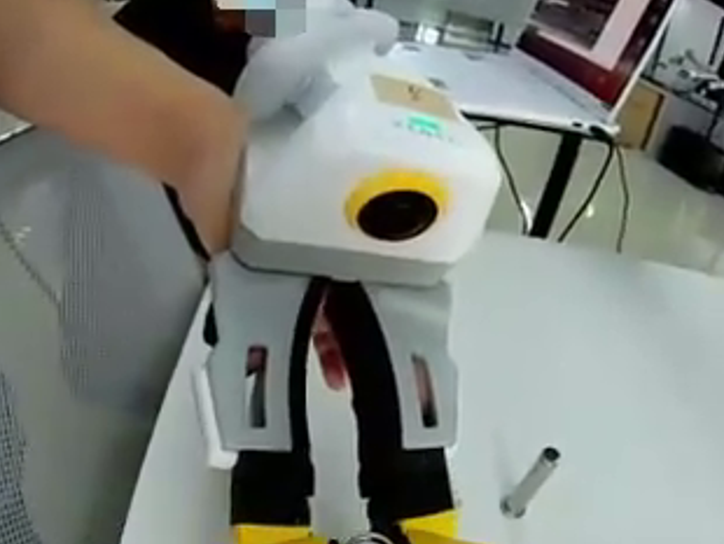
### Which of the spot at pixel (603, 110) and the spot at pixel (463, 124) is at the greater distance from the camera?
The spot at pixel (603, 110).

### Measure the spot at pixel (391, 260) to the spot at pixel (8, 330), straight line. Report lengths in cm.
~20.7 cm.

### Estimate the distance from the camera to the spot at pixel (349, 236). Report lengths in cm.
~13.9 cm.

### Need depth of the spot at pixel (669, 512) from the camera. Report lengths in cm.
~27.0 cm.

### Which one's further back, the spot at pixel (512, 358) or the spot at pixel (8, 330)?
The spot at pixel (512, 358).

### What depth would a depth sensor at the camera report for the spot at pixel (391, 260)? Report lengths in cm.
~15.2 cm.

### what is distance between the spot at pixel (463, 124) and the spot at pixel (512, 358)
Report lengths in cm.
~29.8 cm.

